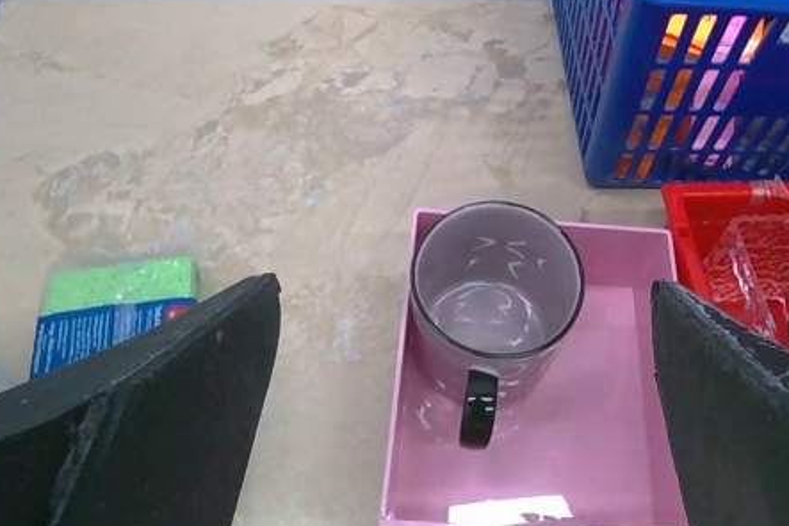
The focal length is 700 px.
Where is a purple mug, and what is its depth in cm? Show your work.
Pixel: (496, 268)
Endpoints: (433, 381), (542, 216)
Size in pixels = sqrt((542 - 433)^2 + (381 - 216)^2) = 198 px
Real size ≈ 10.7 cm
Depth = focal length * real size / size in pixels = 700 * 10.7 / 198 = 37.8 cm
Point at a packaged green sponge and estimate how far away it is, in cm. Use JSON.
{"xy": [95, 307], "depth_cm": 34.1}
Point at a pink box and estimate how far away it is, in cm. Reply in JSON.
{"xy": [574, 482], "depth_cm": 38.1}
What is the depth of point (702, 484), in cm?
11.2
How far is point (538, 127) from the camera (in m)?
0.534
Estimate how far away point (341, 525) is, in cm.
35.8
